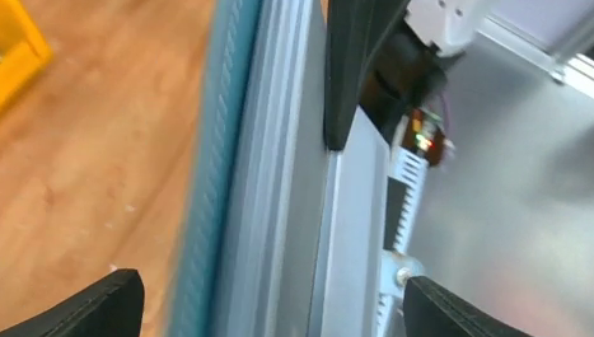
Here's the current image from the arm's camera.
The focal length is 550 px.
Input: depth from camera for the spot at pixel (570, 116)
Answer in cm. Reply in plain English.
Output: The camera is 83.1 cm from the spot at pixel (570, 116).
Input: Roughly how far is the spot at pixel (42, 42) from the spot at pixel (89, 108) in the actual scene, in cm? Reply in plain English.
Output: The distance is about 7.4 cm.
Input: What's the range from the camera to the spot at pixel (239, 209), in cm? Reply in plain English.
Output: Its depth is about 9.6 cm.
Input: depth of the spot at pixel (589, 248)
Answer in cm. Reply in plain English.
Output: Its depth is about 70.5 cm.
Input: Is the spot at pixel (42, 42) nearer to the camera than the spot at pixel (285, 5), or the other way round? Reply in plain English.
Output: The spot at pixel (285, 5), it seems.
Input: Range to the spot at pixel (579, 229), in cm? Reply in plain English.
Output: Approximately 71.5 cm.
Input: What depth would a depth sensor at the camera report for the spot at pixel (89, 108), in cm? Reply in plain English.
Output: It's about 54.7 cm away.
